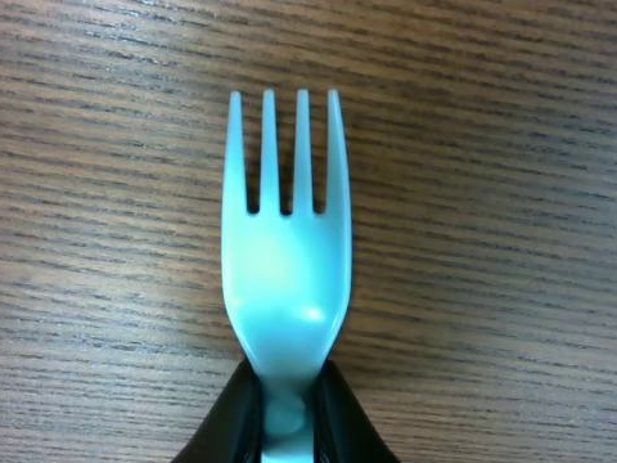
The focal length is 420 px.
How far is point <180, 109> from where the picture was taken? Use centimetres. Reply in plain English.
From the viewpoint of this photo, point <180, 109> is 7.5 cm away.
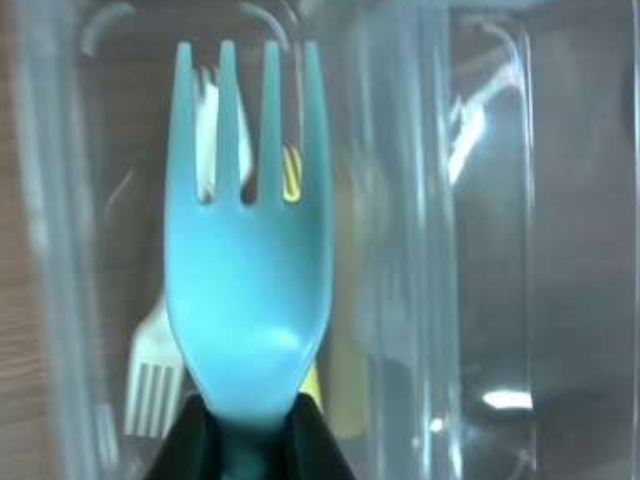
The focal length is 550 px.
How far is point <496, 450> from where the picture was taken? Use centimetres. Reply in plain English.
From the viewpoint of this photo, point <496, 450> is 35.1 cm away.
